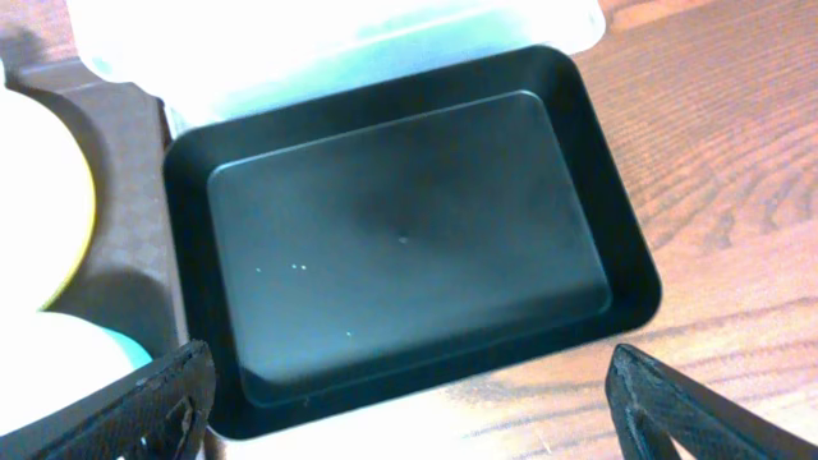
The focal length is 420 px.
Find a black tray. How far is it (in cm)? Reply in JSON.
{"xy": [413, 251], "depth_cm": 28.1}
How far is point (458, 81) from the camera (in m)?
0.280
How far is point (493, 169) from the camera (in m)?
0.294
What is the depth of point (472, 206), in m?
0.288
